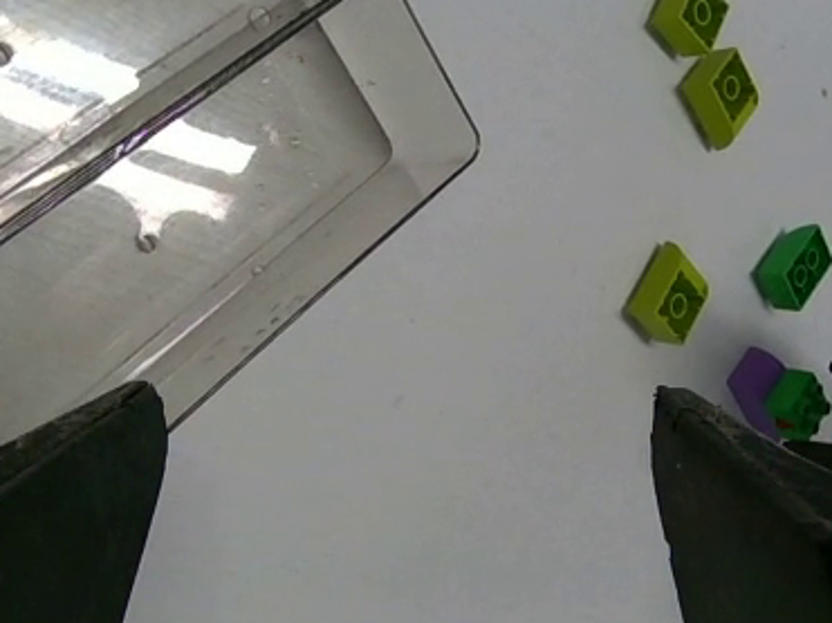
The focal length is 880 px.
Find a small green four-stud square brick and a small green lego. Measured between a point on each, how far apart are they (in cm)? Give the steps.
Small green four-stud square brick: at (799, 408), depth ≈ 52.5 cm
Small green lego: at (669, 296), depth ≈ 47.8 cm
Offset in the image plane ≈ 11.3 cm
Depth offset = 52.5 - 47.8 = 4.7 cm
Distance = sqrt(offset in the image plane^2 + depth offset^2) = sqrt(11.3^2 + 4.7^2) = 12.2 cm
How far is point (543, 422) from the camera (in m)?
0.456
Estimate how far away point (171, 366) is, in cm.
33.9
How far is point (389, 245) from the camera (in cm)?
39.1
